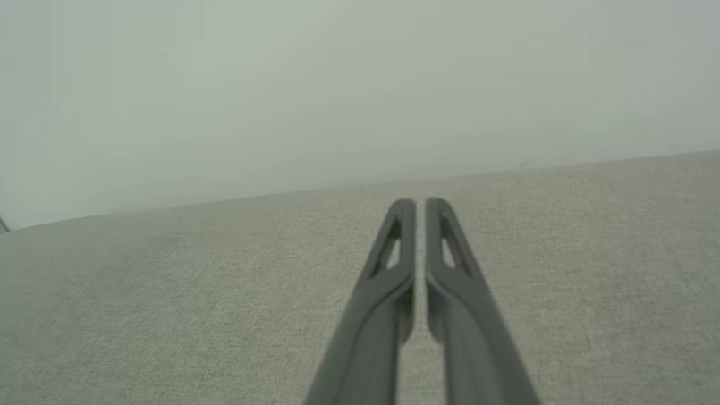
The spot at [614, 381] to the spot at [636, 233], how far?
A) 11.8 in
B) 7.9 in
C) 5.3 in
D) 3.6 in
C
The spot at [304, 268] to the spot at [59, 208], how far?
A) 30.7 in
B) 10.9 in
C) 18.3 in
A
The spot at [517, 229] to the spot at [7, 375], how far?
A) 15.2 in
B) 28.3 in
A
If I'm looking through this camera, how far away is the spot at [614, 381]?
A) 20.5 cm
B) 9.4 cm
A
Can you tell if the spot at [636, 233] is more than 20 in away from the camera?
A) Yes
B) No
B
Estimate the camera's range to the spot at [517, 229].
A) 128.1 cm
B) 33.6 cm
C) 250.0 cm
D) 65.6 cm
B
